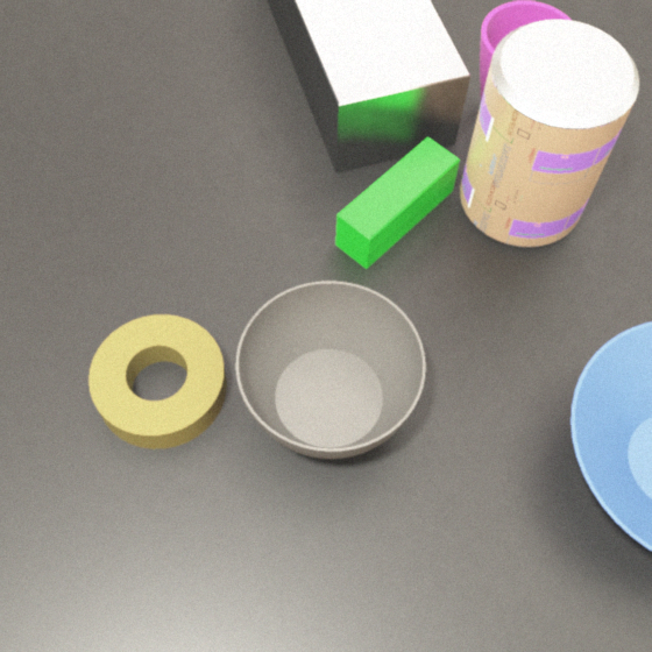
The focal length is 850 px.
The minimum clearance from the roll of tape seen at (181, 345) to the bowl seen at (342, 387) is 0.5 inches.
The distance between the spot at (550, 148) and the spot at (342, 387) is 6.4 inches.
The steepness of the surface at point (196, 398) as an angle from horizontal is 0 deg.
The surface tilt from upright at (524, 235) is 0 deg.
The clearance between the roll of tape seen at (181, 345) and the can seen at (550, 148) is 6.7 inches.
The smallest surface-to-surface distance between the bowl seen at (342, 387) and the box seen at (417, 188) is 1.6 inches.
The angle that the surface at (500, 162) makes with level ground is 90 deg.
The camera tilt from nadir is 29 deg.
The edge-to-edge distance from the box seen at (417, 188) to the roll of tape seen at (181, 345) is 3.8 inches.
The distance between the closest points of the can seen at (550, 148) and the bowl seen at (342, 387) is 3.7 inches.
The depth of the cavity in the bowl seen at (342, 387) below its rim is 1.7 inches.
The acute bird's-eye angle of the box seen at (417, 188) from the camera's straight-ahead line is 41 deg.
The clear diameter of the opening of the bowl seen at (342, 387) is 3.5 inches.
